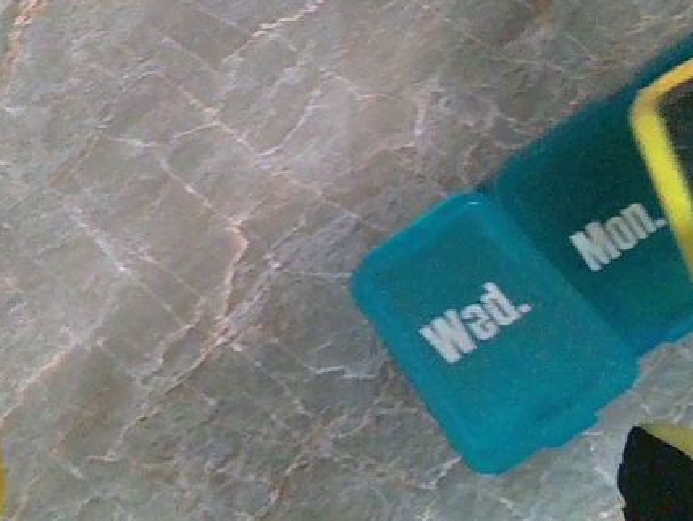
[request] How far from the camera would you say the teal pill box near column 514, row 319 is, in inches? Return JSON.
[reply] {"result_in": 4.0}
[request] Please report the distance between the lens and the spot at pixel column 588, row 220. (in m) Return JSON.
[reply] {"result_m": 0.109}
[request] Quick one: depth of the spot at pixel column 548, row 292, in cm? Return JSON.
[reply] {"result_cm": 10.3}
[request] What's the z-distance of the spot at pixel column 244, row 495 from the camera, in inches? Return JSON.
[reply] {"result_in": 5.2}
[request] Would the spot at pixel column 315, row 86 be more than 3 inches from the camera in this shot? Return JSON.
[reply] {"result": true}
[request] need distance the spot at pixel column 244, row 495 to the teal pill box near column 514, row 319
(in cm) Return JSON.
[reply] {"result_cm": 6.7}
